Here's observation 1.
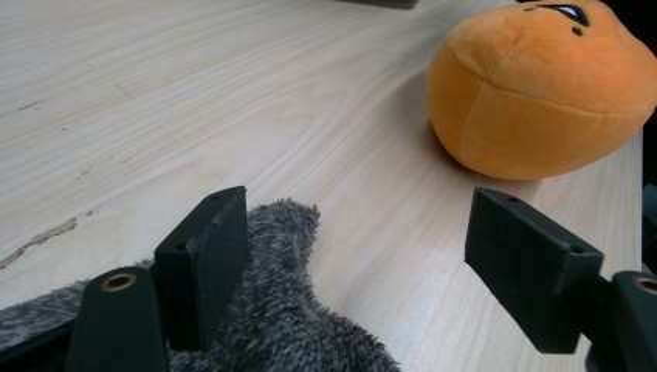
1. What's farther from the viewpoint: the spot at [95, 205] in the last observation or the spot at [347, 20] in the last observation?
the spot at [347, 20] in the last observation
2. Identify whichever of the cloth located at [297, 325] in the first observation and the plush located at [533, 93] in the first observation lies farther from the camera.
the plush
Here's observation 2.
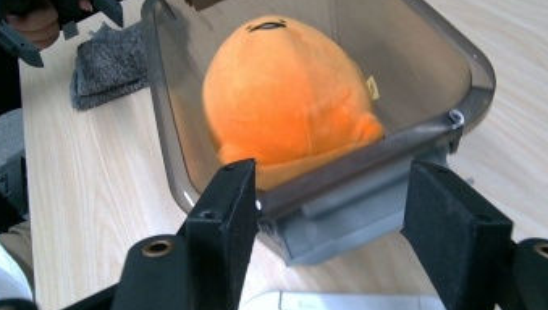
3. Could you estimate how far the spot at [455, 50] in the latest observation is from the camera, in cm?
17.1 centimetres
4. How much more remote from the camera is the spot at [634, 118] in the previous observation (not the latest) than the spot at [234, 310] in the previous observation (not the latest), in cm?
6.4 centimetres
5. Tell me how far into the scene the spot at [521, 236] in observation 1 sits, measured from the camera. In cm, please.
7.9 centimetres
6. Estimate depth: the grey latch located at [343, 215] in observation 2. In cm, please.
16.1 centimetres
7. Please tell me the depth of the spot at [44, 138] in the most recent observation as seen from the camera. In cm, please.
42.9 centimetres
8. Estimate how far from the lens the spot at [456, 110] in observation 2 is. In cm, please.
15.0 centimetres
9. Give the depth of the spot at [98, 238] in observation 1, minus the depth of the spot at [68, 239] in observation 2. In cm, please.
-18.1 centimetres
